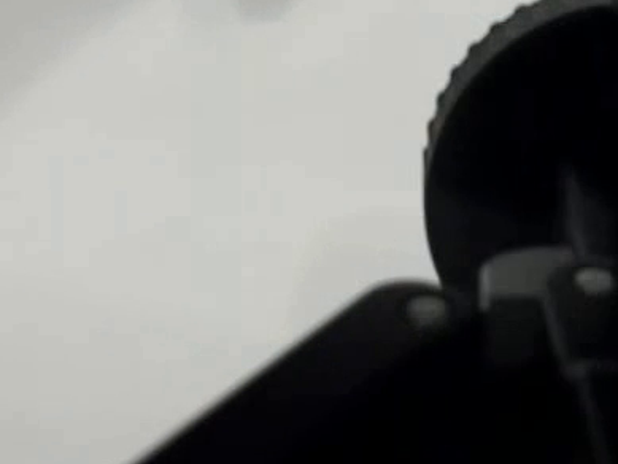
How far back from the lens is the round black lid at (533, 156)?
From the viewpoint of this photo, the round black lid at (533, 156) is 0.185 m away.
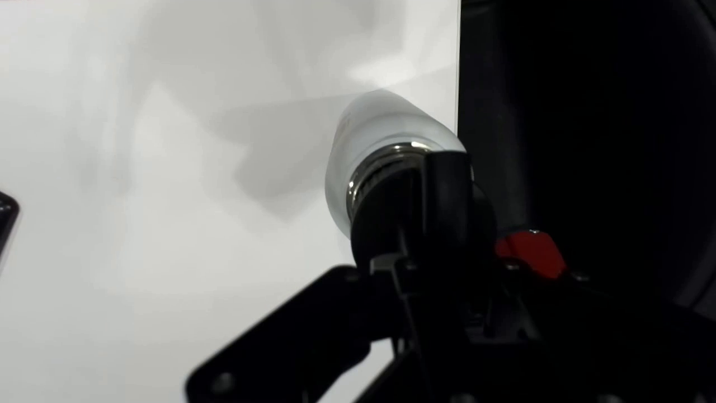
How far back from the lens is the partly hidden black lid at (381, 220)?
From the viewpoint of this photo, the partly hidden black lid at (381, 220) is 0.188 m away.
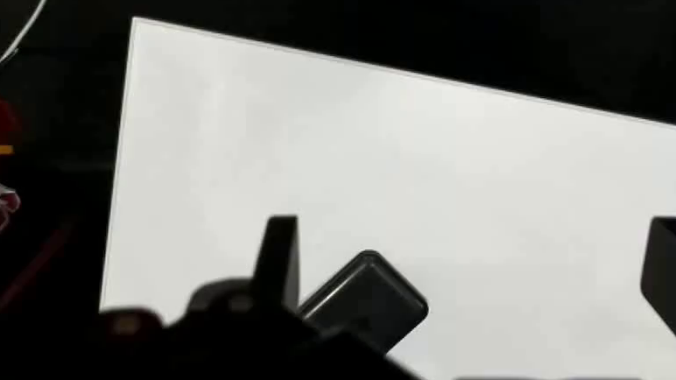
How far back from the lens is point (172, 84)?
From the viewpoint of this photo, point (172, 84) is 0.514 m away.
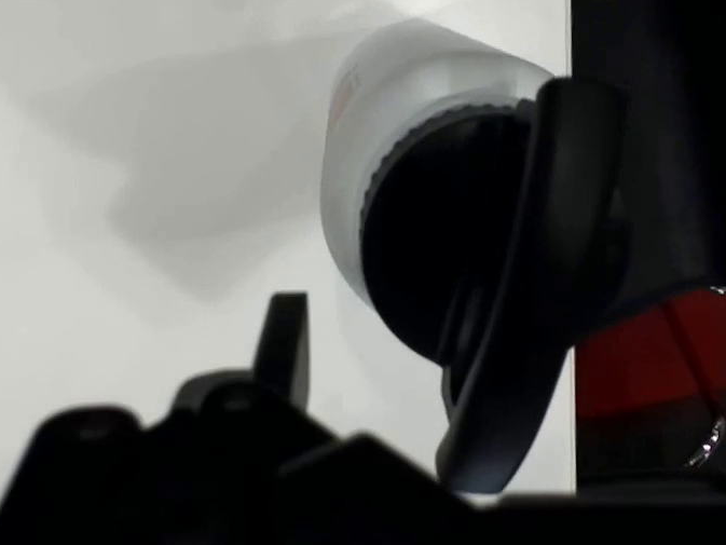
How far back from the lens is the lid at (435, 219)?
From the viewpoint of this photo, the lid at (435, 219) is 0.195 m away.
